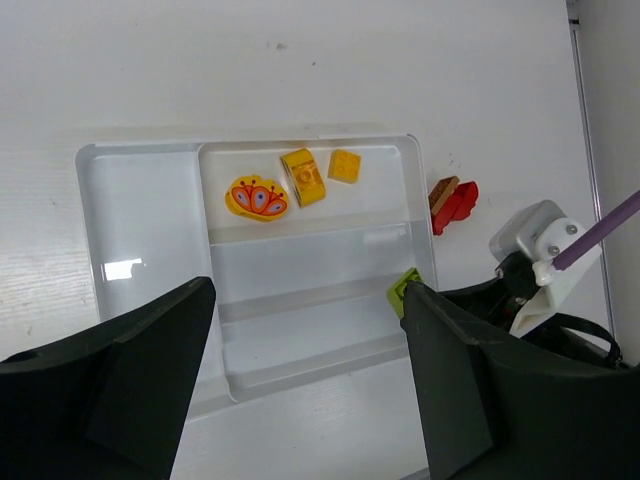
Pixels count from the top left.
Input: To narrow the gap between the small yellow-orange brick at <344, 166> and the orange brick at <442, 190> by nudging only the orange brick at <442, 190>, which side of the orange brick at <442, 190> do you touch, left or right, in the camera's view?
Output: Right.
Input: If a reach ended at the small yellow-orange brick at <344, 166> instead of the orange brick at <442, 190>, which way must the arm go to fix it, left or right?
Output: Right.
